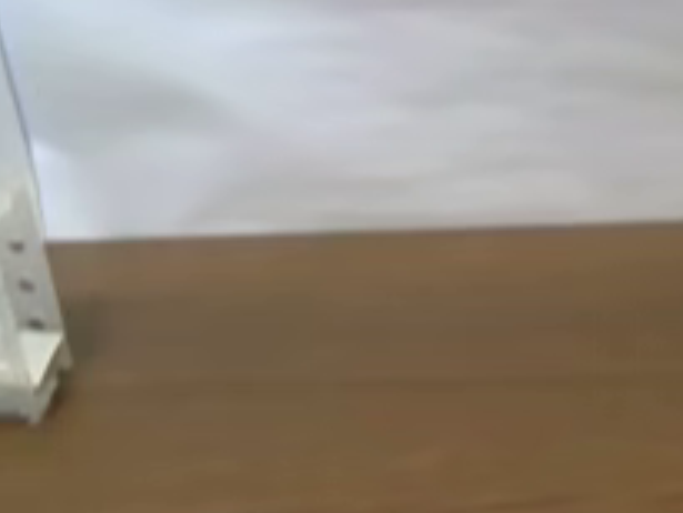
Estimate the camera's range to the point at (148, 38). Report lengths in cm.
61.1 cm
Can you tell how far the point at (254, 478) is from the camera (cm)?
43.2 cm
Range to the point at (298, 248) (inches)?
24.7 in
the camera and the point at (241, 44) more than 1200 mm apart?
no
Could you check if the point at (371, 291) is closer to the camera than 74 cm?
yes
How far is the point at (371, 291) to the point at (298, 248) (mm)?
69 mm
